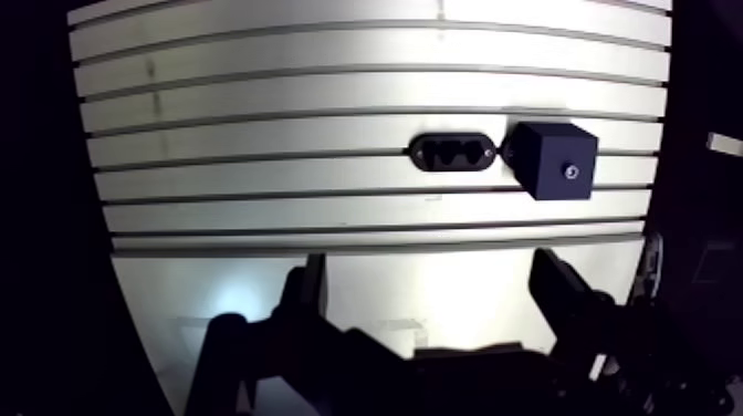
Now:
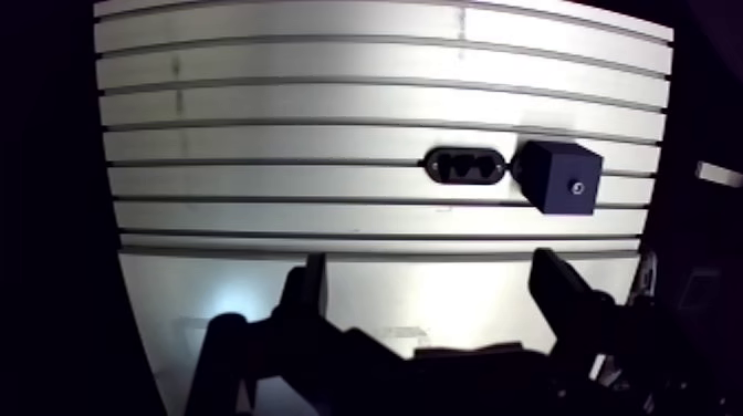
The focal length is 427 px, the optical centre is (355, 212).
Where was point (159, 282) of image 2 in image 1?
[153, 284]
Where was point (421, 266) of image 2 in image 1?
[414, 256]
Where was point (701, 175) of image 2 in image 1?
[712, 146]
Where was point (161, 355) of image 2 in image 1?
[162, 355]
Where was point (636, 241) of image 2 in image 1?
[640, 223]
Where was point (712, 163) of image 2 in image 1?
[724, 134]
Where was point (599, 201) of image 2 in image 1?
[597, 183]
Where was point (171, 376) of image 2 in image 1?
[174, 374]
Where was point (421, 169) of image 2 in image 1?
[407, 158]
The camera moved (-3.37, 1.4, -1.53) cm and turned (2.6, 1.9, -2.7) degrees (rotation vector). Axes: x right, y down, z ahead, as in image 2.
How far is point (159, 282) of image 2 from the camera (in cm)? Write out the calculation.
Same point in image 1: (153, 284)
Lens distortion: too large to triangulate
Depth by eye ~ 56.2 cm
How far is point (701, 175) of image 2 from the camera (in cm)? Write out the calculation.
Same point in image 1: (712, 146)
Lens distortion: too large to triangulate
Depth by eye ~ 147.7 cm
